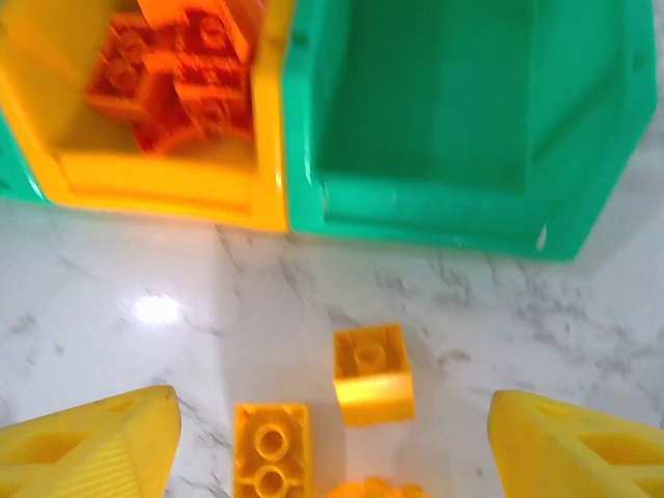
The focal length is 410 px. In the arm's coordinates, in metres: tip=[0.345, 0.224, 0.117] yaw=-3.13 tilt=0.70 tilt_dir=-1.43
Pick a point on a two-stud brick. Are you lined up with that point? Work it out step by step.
Two-stud brick: at (272, 446)
Spot straight below the gripper: (355, 389)
Offset right in the picture: about -0.036 m
Offset up in the picture: about -0.025 m
Picture right, in the arm's axes = (cos(yaw), sin(yaw)) = (cos(-3.13), sin(-3.13)) = (-1.000, -0.012)
Picture up, in the arm's axes = (-sin(yaw), cos(yaw)) = (0.012, -1.000)
Move = offset right * picture right + offset up * picture up = -0.036 * (-1.000, -0.012) + (-0.025) * (0.012, -1.000) = (0.036, 0.025) m
Goal = tip + move = (0.345, 0.224) + (0.036, 0.025) = (0.381, 0.249) m
Distance to move = sqrt(0.036^2 + 0.025^2) = 0.044 m
Lined up (within 0.02 m)? 0.044 >= 0.02, so no
